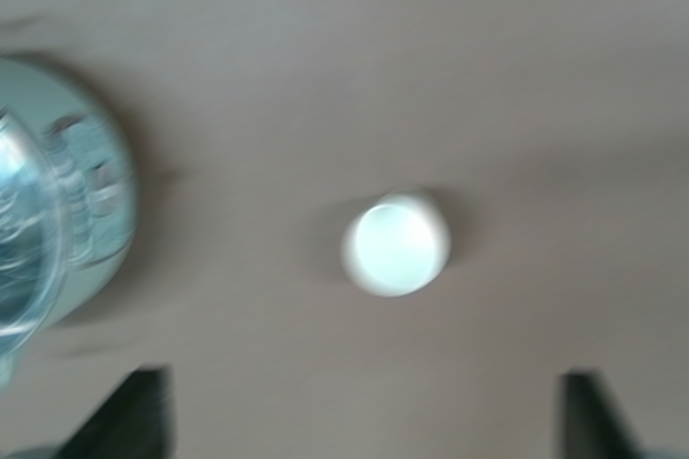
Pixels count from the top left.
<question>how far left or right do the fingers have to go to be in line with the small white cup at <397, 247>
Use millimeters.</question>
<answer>Right 3 mm.</answer>
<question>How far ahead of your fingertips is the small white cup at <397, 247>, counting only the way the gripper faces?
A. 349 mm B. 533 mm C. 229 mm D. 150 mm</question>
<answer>A</answer>
